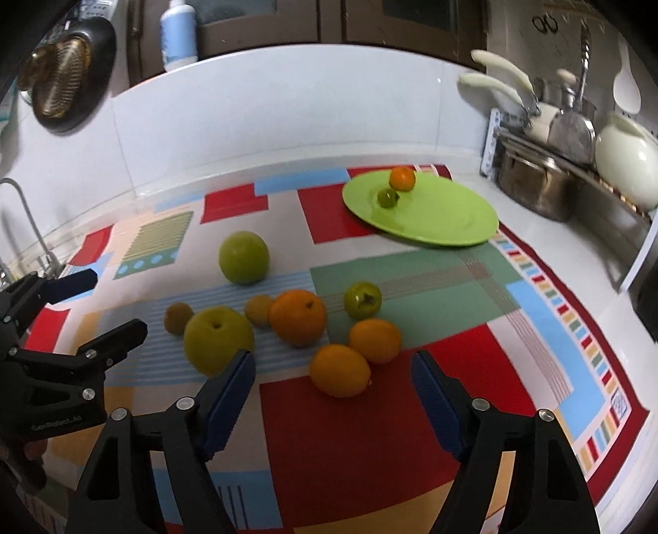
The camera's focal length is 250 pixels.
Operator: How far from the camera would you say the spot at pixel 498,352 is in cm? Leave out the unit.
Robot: 16.6
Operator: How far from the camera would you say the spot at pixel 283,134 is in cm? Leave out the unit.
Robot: 36.1
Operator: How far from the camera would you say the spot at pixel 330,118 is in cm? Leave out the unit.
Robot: 35.9
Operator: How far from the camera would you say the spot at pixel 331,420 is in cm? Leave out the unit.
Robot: 14.1
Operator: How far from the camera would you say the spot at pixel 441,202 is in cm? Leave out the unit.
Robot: 33.9
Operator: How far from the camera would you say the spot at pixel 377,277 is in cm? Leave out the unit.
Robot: 23.3
